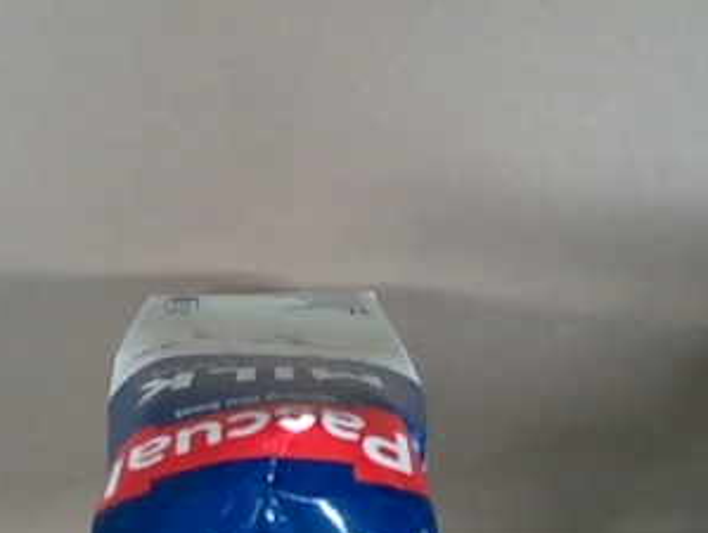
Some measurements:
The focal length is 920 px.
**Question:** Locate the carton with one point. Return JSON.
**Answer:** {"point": [261, 463]}

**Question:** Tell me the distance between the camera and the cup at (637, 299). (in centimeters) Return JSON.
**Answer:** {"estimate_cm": null}

